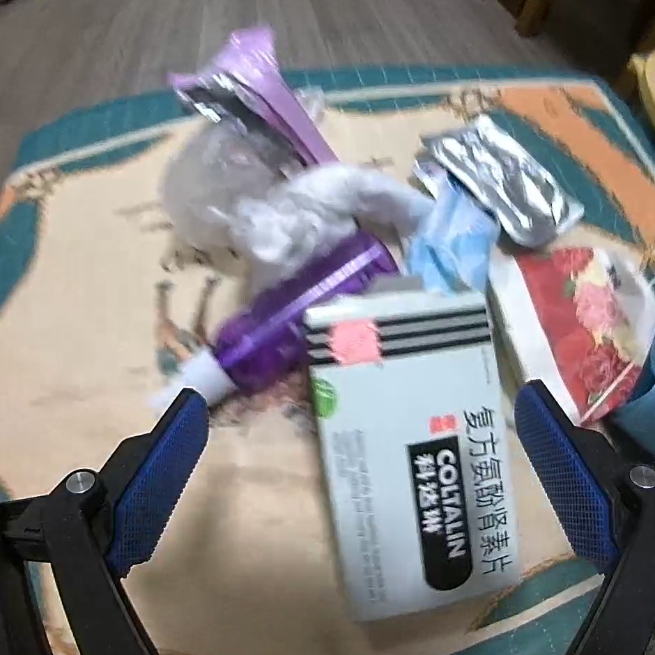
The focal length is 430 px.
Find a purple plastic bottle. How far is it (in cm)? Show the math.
Location: (260, 343)
Edges: (253, 301), (301, 360)
Apparent size = √((301 − 253)² + (360 − 301)²) = 76 px
True size ≈ 3.3 cm
Distance from the camera = focal length × true size / apparent size = 430 × 3.3 / 76 = 18.7 cm
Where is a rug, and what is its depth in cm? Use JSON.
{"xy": [90, 311], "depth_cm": 19.4}
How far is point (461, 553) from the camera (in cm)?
13.4
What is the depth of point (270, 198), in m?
0.18
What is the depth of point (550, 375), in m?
0.17
